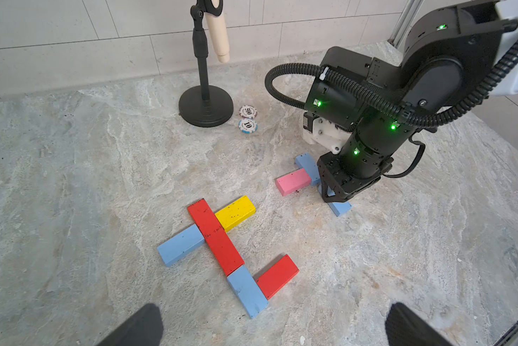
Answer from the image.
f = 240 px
<question>how far in front of the tool tip is the light blue block at (248, 292), along the approach
(in m)</question>
<answer>0.156 m</answer>
<question>How far apart are the fingertips and the pink block at (290, 182), in m?</question>
<answer>0.332 m</answer>
<question>How far would the fingers have to move in a straight line to touch the red block at (281, 273), in m?</question>
<answer>0.257 m</answer>
<question>What side-to-side motion aligns the claw with the light blue block at (248, 292), in m?</question>
<answer>0.036 m to the left</answer>
